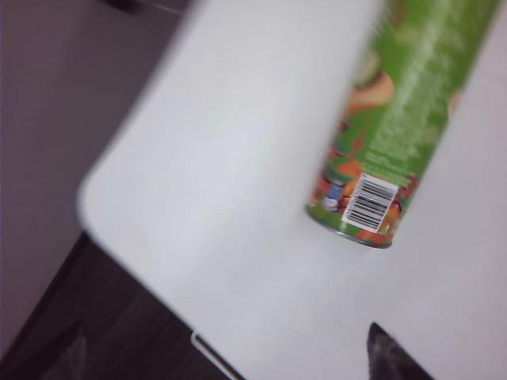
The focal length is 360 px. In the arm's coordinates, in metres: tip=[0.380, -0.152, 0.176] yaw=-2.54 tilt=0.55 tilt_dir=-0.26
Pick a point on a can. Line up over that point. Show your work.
Can: pixel (414, 67)
Where the gripper would land: (331, 229)
Offset right in the picture ≈ 0.044 m
Offset up in the picture ≈ 0.099 m
Picture right, in the arm's axes = (cos(yaw), sin(yaw)) = (cos(-2.54), sin(-2.54)) = (-0.824, -0.566)
Picture up, in the arm's axes = (-sin(yaw), cos(yaw)) = (0.566, -0.824)
Move = offset right × picture right + offset up × picture up = 0.044 × (-0.824, -0.566) + 0.099 × (0.566, -0.824) = (0.020, -0.106) m
Target = tip + move = (0.380, -0.152) + (0.020, -0.106) = (0.400, -0.258) m
Distance to move = √(0.020² + (-0.106)²) = 0.108 m
Already lined up (within 0.02 m)? 0.108 ≥ 0.02, so no
